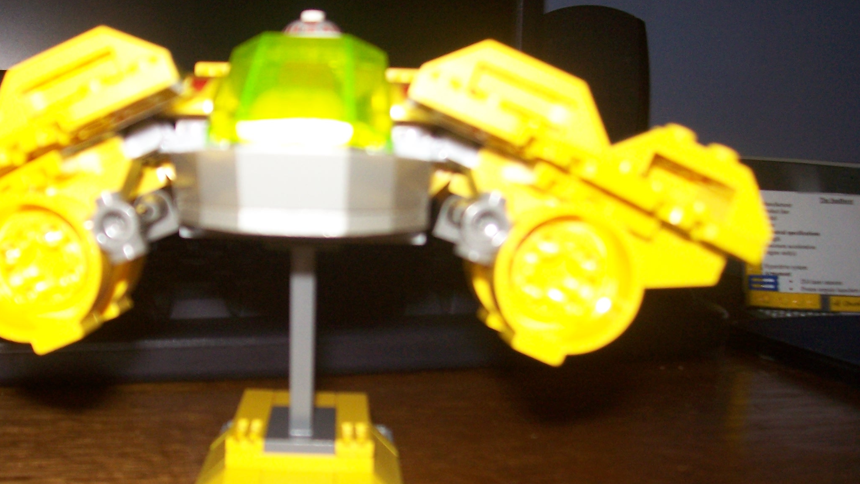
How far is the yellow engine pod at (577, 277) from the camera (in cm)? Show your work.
Opposite edges: (554, 208), (554, 364)
Actual size: about 3.0 cm
Size in pixels = 364 - 208 = 156 px
Focal length: about 1060 px
Depth = focal length * actual size / size in pixels = 1060 * 3.0 / 156 = 20.4 cm
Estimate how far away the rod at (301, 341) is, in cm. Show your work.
Opposite edges: (303, 244), (302, 437)
Actual size: about 4.3 cm
Size in pixels = sqrt((303 - 302)^2 + (437 - 244)^2) = 193 px
Depth = focal length * actual size / size in pixels = 1060 * 4.3 / 193 = 23.6 cm
